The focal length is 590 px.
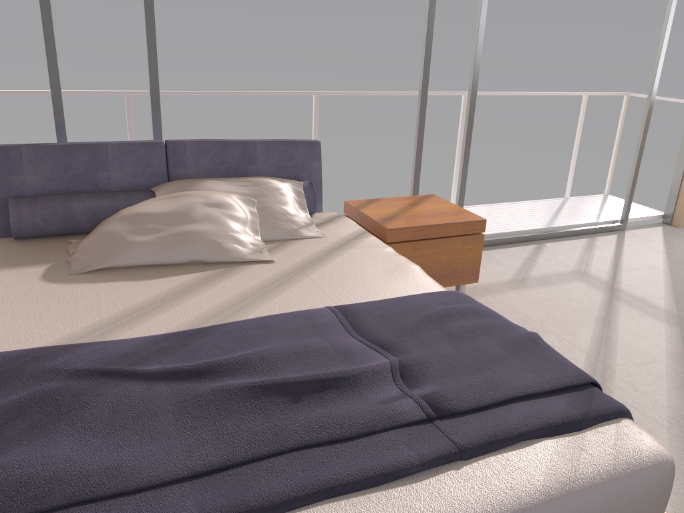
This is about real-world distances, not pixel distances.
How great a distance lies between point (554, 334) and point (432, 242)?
0.85 metres

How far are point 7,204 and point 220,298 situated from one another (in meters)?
1.28

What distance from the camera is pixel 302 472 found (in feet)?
4.34

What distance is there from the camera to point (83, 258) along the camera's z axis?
7.92 ft

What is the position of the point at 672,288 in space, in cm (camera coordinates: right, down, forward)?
(222, 21, 397)

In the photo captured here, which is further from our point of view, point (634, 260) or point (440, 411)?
point (634, 260)

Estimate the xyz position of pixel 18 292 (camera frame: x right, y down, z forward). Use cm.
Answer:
(-118, 13, 217)

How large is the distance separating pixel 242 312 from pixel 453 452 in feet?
3.15

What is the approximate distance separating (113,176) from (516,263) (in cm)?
279

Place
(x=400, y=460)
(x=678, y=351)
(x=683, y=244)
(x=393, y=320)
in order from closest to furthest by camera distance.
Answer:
(x=400, y=460), (x=393, y=320), (x=678, y=351), (x=683, y=244)

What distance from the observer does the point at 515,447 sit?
57.7 inches

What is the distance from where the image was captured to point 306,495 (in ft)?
4.12

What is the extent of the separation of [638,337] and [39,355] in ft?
9.72

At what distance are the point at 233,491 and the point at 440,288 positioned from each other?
52.4 inches

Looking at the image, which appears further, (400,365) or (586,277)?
(586,277)

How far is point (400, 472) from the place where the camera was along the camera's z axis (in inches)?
52.6

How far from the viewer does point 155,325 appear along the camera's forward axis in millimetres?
1970

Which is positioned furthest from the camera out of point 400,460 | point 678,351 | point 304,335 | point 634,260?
point 634,260

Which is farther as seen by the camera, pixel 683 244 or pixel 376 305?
pixel 683 244

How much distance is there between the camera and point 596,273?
164 inches

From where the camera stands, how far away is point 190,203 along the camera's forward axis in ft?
8.59

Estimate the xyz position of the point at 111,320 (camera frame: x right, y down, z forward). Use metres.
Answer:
(-0.77, 0.22, 1.99)

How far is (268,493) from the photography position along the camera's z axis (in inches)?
49.4
